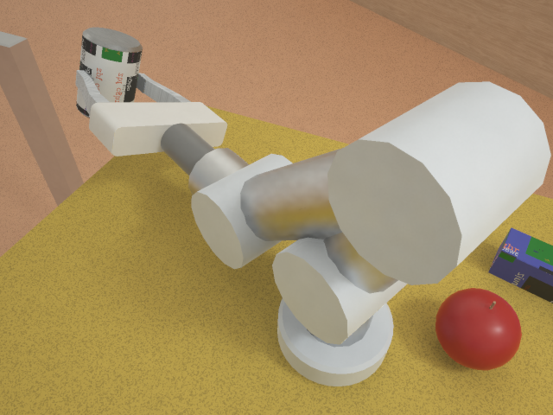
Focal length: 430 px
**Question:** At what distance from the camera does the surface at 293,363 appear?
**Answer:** 0.410 metres

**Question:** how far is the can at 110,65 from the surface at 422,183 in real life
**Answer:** 0.495 metres

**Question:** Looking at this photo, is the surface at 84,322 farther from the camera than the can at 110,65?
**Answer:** no

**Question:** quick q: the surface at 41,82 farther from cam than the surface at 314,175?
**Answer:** yes

